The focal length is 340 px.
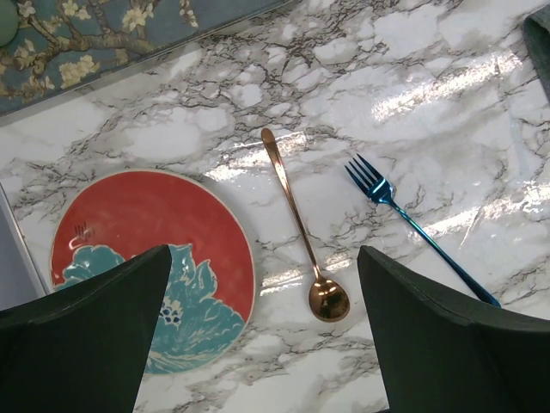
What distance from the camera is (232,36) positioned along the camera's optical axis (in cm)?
32.4

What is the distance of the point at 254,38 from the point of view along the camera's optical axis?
0.322 meters

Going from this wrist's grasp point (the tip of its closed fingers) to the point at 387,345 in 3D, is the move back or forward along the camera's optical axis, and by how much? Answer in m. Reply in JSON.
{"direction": "back", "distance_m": 0.037}

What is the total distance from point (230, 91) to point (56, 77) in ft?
0.595

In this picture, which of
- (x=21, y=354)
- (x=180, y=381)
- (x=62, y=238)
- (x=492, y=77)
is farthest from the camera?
(x=180, y=381)

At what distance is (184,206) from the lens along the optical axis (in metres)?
0.334

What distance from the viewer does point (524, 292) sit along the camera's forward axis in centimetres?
33.1

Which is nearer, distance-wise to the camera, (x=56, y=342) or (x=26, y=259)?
(x=56, y=342)

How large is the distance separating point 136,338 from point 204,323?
249 mm

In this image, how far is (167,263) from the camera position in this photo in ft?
0.482

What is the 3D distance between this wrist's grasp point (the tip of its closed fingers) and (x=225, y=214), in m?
0.178

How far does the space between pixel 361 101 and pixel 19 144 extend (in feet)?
1.186

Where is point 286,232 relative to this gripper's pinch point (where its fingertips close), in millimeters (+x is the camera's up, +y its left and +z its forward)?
(-4, -16, 195)

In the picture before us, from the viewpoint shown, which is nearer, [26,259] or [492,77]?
[492,77]

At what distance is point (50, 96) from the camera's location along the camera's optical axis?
13.56 inches

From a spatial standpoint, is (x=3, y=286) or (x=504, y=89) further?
(x=3, y=286)

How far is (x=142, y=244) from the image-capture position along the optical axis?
1.153ft

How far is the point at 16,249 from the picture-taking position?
38.4 cm

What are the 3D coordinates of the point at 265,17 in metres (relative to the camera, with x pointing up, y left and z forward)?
(0.184, 0.011, 0.319)

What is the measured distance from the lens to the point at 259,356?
365 millimetres

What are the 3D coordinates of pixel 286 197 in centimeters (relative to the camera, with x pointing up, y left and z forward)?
(1.3, -0.9, 33.7)

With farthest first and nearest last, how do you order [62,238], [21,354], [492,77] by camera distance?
[62,238] → [492,77] → [21,354]

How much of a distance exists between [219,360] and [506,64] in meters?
0.410

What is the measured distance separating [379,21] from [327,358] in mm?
339

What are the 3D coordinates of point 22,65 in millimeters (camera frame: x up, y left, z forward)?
(148, 260, 340)

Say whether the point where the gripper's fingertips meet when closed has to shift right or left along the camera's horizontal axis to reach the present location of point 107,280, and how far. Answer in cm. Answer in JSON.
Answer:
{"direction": "left", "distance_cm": 4.4}

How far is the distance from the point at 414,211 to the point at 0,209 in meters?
0.445
